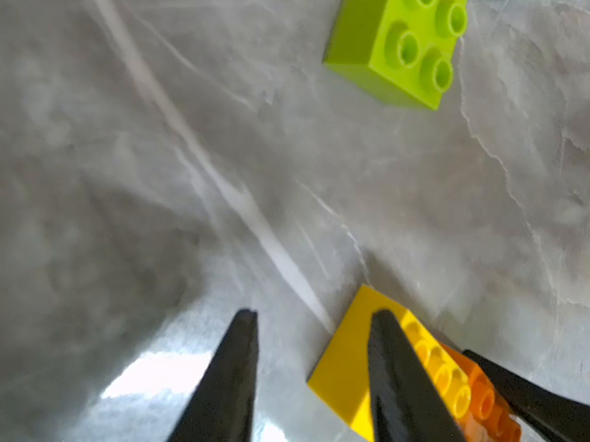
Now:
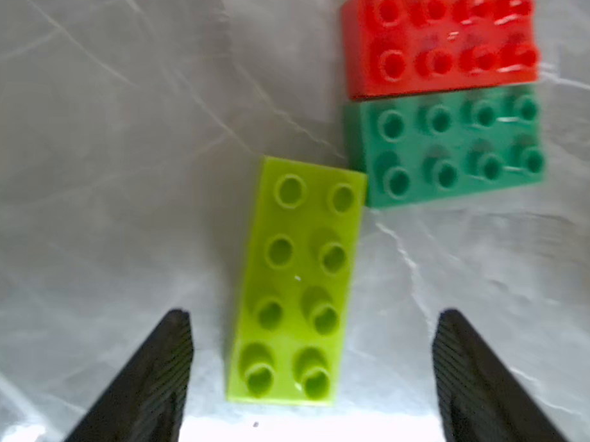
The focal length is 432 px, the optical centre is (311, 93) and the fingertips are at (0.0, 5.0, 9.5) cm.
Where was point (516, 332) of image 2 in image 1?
[504, 127]
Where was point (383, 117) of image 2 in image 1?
out of view
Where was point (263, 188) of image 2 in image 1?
out of view
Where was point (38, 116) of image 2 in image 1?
out of view
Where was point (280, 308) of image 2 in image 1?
out of view
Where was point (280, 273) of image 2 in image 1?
out of view
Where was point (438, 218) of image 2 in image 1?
[483, 10]
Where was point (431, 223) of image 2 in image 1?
[478, 12]
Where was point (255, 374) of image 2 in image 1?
[406, 42]
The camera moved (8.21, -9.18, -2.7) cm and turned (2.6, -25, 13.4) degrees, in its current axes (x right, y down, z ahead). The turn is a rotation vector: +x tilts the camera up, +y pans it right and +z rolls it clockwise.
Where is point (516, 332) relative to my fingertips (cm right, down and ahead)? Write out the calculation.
Same point in image 1: (504, 127)
Lens distortion: small
Corrected for the turn = (504, 127) rotated by (-2.6, 25, -13.4) degrees = (816, 72)
Parallax in x = 816 - 516 = 300 px
Pixels from centre = 816 - 311 = 505 px
Depth = (focal length · move right - pixels from centre · move ahead) / parallax = (432 · 8.21 - 505 · (-2.7)) / 300 = (3546.72 - (-1363.5)) / 300 = 4910.22 / 300 = 16.4 cm
Right of the camera ≈ 7.8 cm
Down from the camera ≈ 8.5 cm
Offset = (right, down, depth) - fingertips = (7.8, 8.5, 16.4) - (0.0, 5.0, 9.5) = (7.8, 3.5, 6.9) cm
If I closed now, would that point be between the fingertips? no
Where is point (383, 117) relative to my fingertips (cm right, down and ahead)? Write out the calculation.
Same point in image 1: out of view, so can't triangulate
Depth by eye ≈ 13.4 cm
Right of the camera = (x - centre x) · depth / focal length = (383 - 311) · 13.4 / 432 = 2.2 cm
Down from the camera = (y - centre y) · depth / focal length = (117 - 93) · 13.4 / 432 = 0.7 cm
Offset = (right, down, depth) - fingertips = (2.2, 0.7, 13.4) - (0.0, 5.0, 9.5) = (2.2, -4.3, 3.9) cm
If I closed now, would that point be between the fingertips? no
